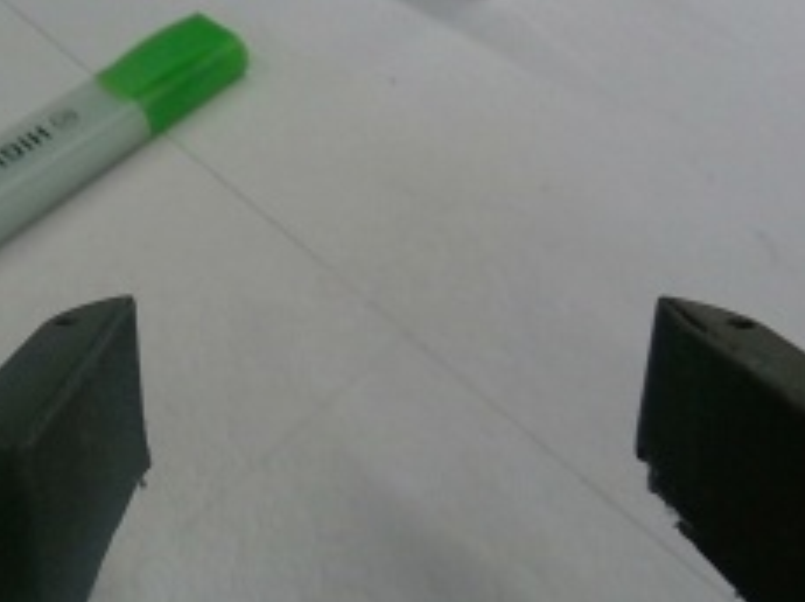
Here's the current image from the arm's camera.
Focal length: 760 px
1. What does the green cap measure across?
Probably around 2.4 cm.
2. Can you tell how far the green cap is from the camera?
I'd estimate 21.4 cm.
